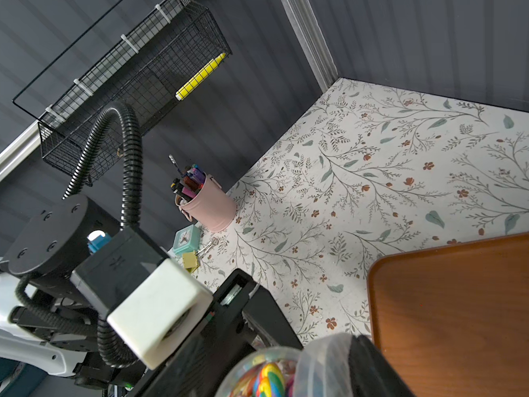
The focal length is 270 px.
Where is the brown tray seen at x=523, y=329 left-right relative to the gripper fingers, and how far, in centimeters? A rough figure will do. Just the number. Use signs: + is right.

25

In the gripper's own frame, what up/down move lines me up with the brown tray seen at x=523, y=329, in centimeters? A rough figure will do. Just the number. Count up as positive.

-15

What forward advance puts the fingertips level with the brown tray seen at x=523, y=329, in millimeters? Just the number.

132

